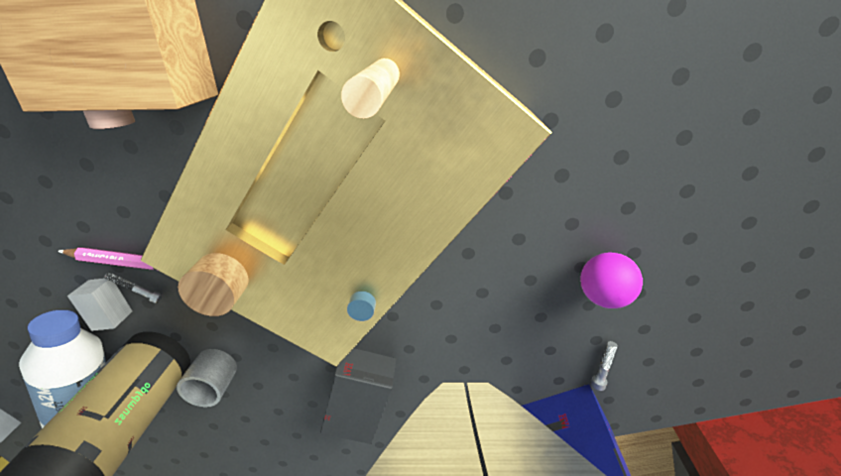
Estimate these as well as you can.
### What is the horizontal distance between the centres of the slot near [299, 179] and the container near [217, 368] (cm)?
23.7 cm

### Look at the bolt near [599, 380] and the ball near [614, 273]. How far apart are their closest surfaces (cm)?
5.7 cm

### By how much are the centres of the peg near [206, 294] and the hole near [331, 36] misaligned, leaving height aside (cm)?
16.2 cm

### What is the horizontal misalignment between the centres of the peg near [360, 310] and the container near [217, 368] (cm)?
19.3 cm

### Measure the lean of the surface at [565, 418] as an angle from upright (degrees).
0 deg

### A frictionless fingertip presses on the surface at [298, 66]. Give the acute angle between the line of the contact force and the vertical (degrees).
0 deg

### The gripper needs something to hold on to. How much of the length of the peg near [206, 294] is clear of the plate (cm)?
2.0 cm

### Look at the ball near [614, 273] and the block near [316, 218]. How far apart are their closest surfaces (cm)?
10.2 cm

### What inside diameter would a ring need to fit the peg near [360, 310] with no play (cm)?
1.7 cm

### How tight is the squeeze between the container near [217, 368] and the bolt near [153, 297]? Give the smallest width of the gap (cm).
6.2 cm

